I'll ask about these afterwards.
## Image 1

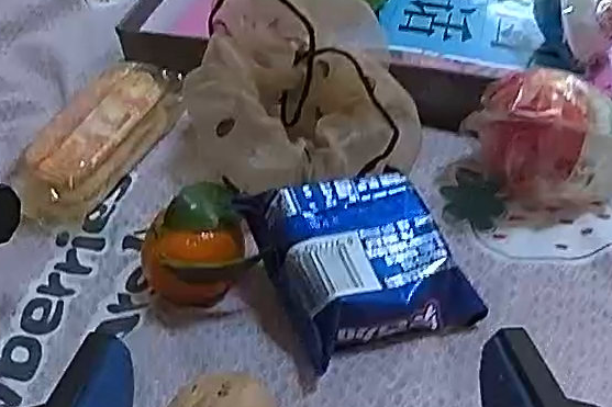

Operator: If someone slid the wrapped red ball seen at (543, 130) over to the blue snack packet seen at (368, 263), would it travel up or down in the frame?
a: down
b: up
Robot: a: down
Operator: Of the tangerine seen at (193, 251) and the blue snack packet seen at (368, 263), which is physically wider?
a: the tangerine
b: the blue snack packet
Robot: b: the blue snack packet
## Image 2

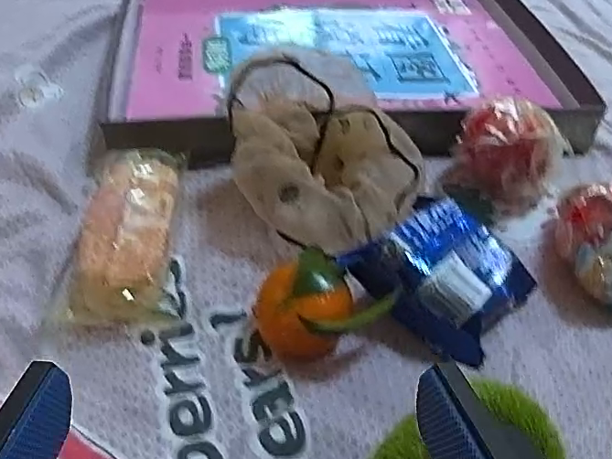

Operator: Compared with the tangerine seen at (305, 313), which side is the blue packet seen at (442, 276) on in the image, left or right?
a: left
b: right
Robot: b: right
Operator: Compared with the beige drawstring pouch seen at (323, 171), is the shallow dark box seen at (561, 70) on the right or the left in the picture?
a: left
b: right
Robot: b: right
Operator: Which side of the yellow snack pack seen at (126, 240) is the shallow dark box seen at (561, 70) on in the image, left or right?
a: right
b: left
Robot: a: right
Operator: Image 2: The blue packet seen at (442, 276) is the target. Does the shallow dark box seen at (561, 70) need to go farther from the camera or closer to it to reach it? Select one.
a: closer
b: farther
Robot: a: closer
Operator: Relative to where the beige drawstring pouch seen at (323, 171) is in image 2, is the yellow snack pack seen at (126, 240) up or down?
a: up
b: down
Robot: b: down
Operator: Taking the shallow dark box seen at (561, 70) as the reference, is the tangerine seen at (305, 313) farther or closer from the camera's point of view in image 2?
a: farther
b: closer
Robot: b: closer
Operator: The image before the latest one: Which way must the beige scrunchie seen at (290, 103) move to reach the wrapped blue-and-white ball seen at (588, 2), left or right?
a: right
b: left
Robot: a: right
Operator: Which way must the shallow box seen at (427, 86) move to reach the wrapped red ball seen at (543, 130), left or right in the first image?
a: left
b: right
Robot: b: right
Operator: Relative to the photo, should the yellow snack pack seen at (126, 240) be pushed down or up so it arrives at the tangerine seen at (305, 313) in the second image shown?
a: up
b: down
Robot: b: down
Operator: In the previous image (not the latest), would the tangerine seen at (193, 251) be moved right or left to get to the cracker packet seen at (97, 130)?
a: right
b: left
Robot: b: left
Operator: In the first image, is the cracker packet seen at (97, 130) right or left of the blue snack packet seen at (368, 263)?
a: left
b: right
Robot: a: left
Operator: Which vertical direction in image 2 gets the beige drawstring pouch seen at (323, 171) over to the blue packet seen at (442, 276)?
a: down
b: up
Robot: a: down
